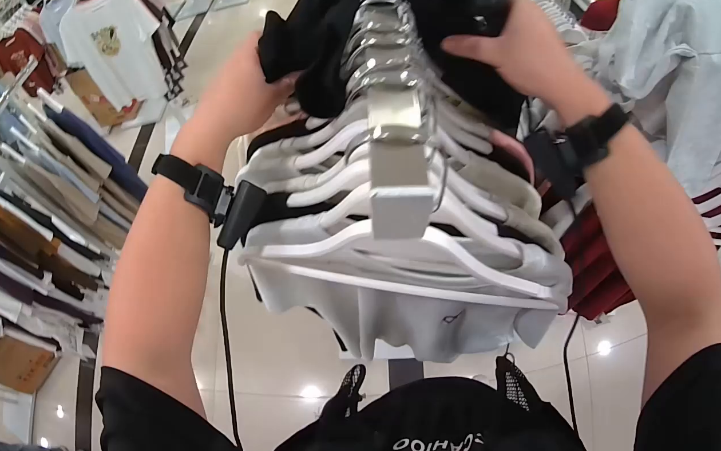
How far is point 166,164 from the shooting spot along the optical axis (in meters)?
0.286

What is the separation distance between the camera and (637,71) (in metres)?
0.258

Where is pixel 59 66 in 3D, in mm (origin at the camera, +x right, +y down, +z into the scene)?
(-2011, -1025, 1532)

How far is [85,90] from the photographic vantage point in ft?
6.092

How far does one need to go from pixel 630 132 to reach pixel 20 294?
1.149m

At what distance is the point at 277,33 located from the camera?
318 mm

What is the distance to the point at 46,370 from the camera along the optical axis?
118.8 cm

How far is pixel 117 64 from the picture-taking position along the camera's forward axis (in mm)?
1167

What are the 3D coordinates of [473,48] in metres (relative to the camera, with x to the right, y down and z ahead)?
(0.108, -0.159, 0.282)

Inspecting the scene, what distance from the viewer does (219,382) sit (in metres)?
1.343

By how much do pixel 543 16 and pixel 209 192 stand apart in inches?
13.43

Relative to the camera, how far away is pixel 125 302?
0.238 m

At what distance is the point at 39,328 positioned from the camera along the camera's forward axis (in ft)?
2.104

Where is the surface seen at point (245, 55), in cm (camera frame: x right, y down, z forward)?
(-11.5, -17.1, 31.2)

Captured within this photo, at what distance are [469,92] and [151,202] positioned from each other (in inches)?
13.56

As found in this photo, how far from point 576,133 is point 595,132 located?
1.9 centimetres
